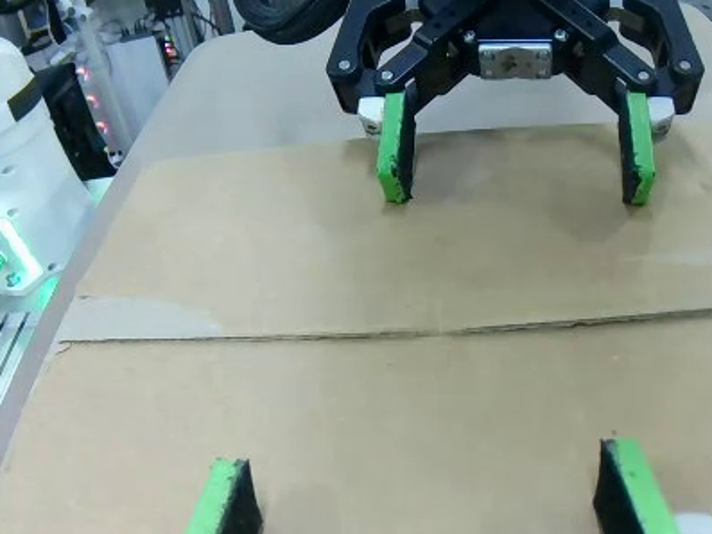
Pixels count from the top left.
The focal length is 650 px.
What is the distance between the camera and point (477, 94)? 52.4 centimeters
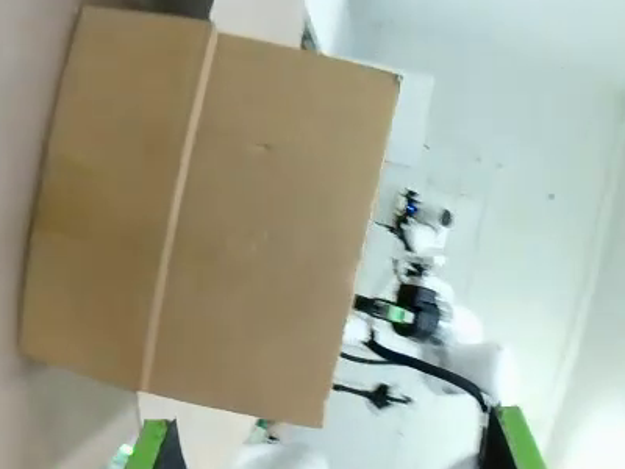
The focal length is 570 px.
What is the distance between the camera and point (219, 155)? 35.6 centimeters
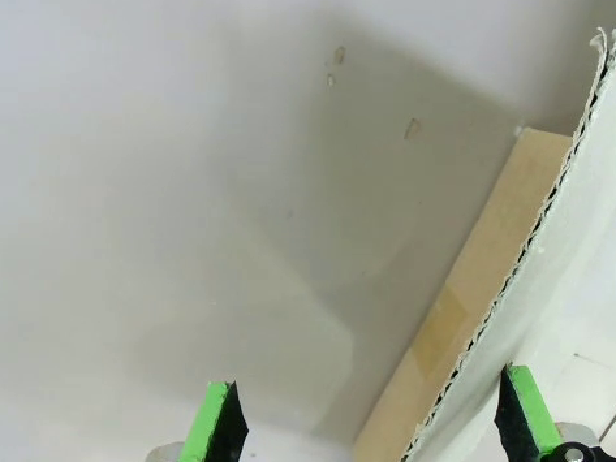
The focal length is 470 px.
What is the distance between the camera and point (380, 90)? 22.7 centimeters
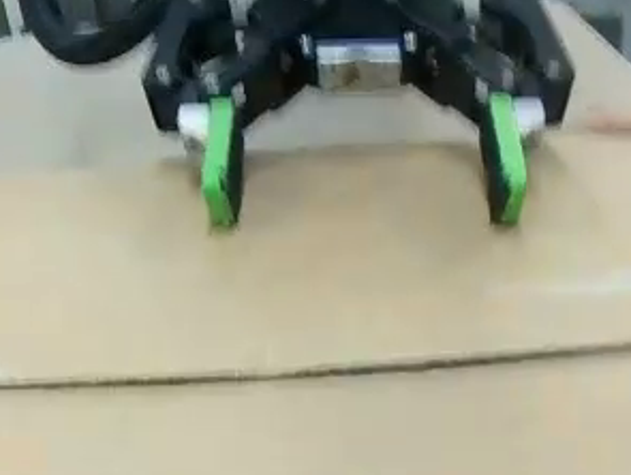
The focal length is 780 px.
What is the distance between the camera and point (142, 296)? 21.8 centimeters
